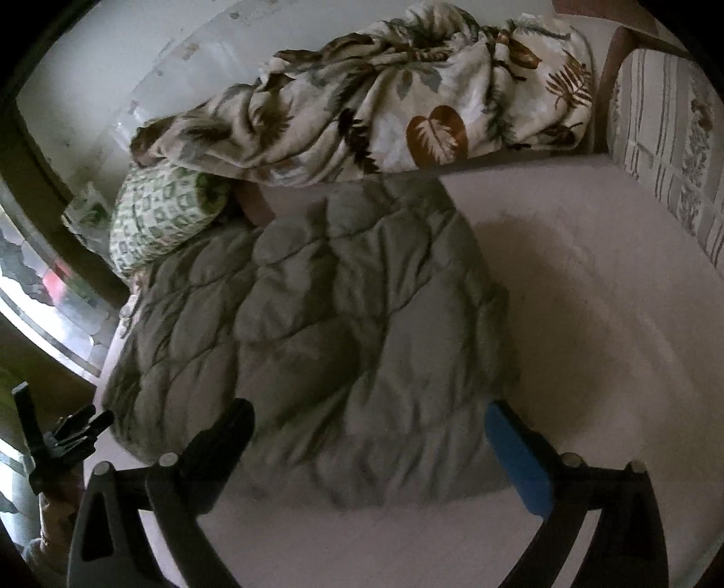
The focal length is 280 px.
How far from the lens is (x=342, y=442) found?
0.16 m

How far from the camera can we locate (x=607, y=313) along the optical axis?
217 mm

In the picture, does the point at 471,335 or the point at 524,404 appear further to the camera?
the point at 524,404

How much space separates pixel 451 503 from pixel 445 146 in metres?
0.50

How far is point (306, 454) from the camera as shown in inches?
6.42

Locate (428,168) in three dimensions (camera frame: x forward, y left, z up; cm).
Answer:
(45.4, -11.3, 27.3)

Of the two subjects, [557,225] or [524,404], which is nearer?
[524,404]

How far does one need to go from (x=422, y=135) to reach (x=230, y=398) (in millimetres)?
475

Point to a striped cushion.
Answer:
(670,135)

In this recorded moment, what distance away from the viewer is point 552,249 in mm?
286

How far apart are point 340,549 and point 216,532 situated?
0.16 meters

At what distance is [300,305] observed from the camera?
21.5cm

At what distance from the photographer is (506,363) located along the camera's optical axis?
146mm

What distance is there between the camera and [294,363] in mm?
191

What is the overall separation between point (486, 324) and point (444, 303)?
0.03 m

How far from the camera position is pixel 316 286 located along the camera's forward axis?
222 millimetres

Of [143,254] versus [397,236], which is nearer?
[397,236]

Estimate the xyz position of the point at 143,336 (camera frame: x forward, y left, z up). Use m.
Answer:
(0.263, 0.277, -0.024)
